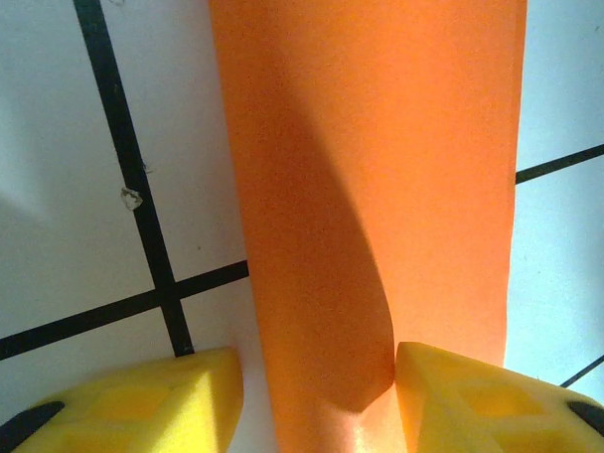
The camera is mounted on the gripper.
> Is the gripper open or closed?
The gripper is open, with a gap between its two fingers.
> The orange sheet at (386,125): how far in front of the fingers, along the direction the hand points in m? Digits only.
0.023
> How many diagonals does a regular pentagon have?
Five diagonals.
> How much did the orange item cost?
The photo can't show what the orange item cost.
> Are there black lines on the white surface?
Yes, there are.
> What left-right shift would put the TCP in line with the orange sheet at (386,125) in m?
0.017 to the right
